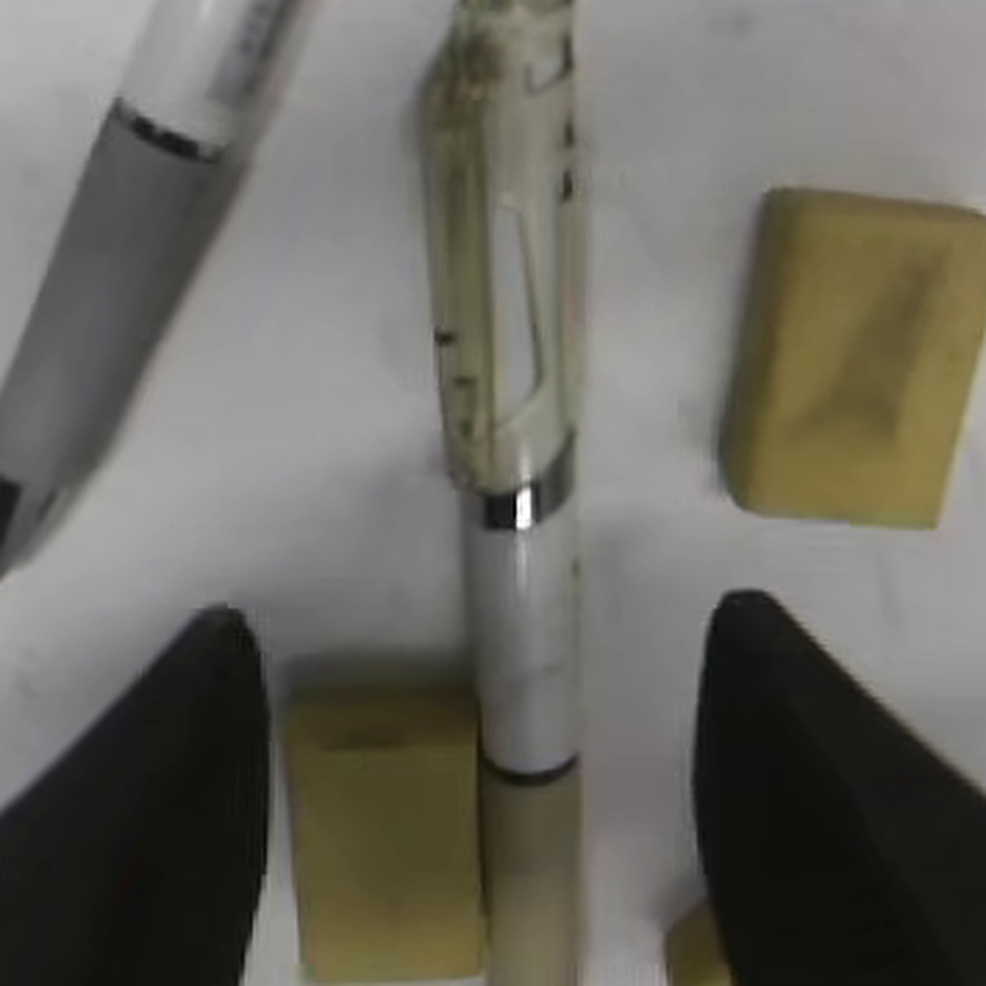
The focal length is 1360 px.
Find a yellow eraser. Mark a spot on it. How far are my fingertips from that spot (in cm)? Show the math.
Where the fingertips would meet: pixel (488, 711), depth ~ 12.1 cm
Yellow eraser: pixel (873, 293), depth ~ 13.0 cm
Ahead = object depth - fingertip depth = 13.0 - 12.1 = 0.9 cm
Right of the fingertips ~ 3.6 cm
Down from the fingertips ~ -3.8 cm
Distance = sqrt(ahead**2 + right**2 + down**2) = sqrt(0.9**2 + 3.6**2 + (-3.8)**2) = 5.3 cm
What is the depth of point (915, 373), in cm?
13.2
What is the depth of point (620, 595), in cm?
15.4
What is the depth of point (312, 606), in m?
0.154
